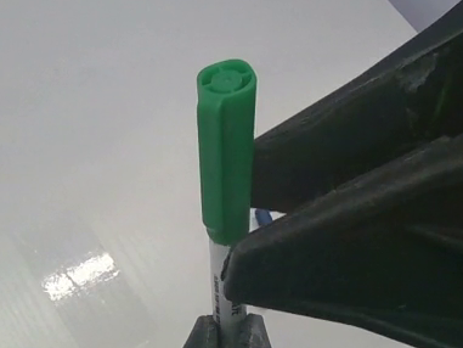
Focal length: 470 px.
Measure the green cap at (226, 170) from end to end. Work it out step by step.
Actual span ≈ 4.2 cm
Endpoints: (226, 61), (226, 245)
Span in pixels = 245 − 61 = 184 px
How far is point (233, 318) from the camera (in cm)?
13.4
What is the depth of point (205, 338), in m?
0.12
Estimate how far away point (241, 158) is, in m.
0.10
